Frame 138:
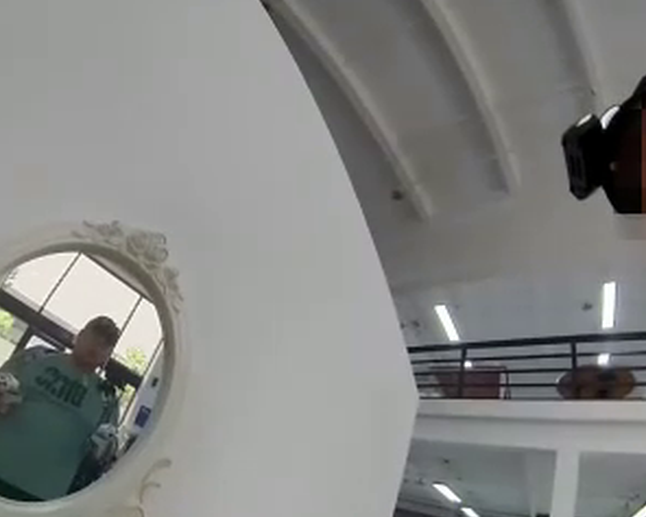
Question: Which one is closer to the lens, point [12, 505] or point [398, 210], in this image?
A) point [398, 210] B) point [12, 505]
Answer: B)

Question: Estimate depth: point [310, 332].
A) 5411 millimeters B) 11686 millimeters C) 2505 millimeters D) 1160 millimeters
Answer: D)

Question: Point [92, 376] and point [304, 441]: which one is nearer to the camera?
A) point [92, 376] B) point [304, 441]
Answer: A)

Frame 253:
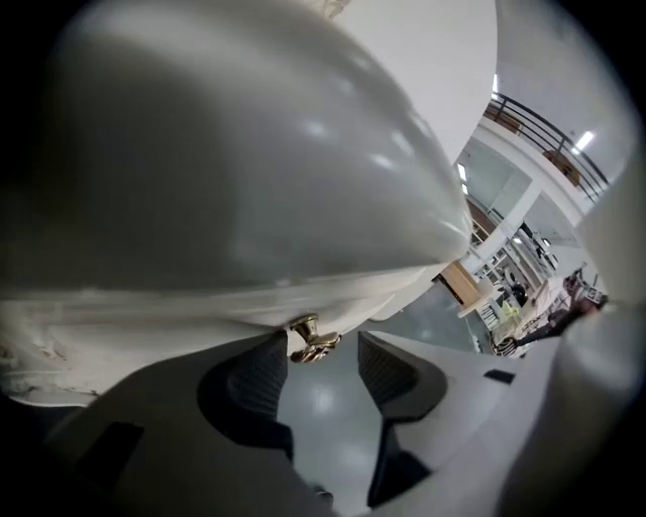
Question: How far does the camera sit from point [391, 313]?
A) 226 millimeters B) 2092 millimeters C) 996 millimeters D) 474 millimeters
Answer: C)

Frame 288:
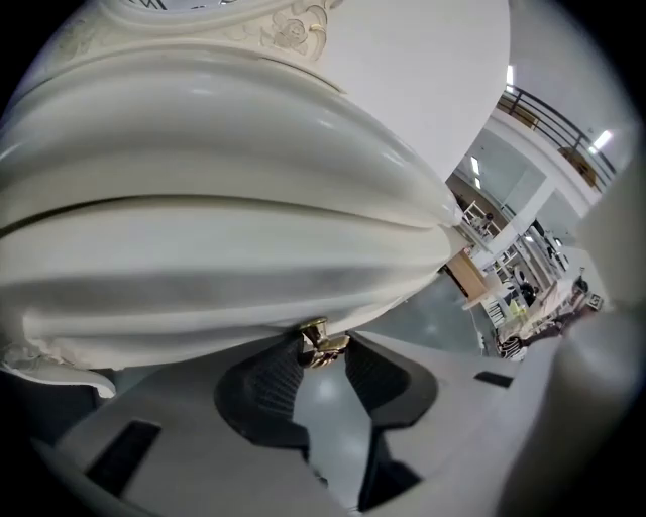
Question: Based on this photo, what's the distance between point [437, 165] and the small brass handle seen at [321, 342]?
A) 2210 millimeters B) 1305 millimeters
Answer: B)

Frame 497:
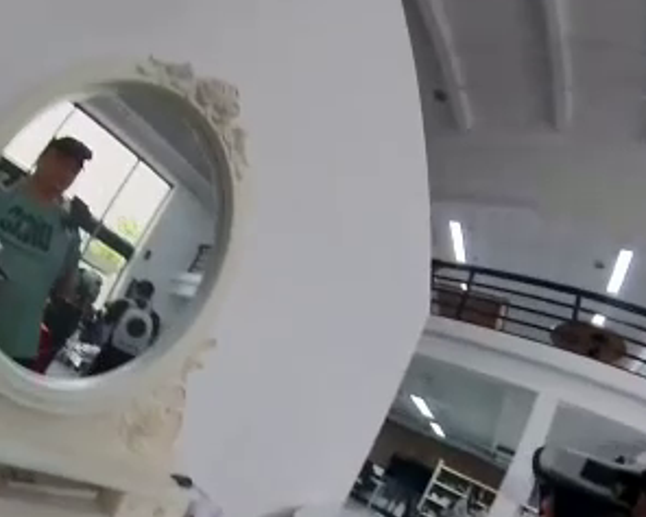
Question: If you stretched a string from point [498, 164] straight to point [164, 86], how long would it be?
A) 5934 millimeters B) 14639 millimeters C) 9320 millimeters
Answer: A)

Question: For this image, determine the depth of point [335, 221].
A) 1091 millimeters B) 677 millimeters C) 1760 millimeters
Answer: A)

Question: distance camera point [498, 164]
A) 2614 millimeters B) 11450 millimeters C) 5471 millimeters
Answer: C)

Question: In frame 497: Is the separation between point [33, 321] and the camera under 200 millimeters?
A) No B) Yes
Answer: A)

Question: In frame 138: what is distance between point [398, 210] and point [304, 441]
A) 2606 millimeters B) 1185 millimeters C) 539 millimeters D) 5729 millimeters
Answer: D)

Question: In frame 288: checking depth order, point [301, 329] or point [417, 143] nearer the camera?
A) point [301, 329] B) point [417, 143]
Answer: A)

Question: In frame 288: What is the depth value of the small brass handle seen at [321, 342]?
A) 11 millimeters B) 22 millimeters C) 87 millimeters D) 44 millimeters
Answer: C)

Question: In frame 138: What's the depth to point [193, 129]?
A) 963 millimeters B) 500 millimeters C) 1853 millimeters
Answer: A)

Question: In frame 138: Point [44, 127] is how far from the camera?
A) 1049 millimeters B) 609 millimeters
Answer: B)

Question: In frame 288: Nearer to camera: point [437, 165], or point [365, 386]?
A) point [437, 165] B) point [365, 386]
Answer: B)

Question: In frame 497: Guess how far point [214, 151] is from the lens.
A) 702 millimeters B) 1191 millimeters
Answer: A)

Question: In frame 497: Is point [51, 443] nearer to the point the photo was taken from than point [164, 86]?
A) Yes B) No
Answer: A)

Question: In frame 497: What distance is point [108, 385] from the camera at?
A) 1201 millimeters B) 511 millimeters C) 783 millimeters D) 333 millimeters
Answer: B)

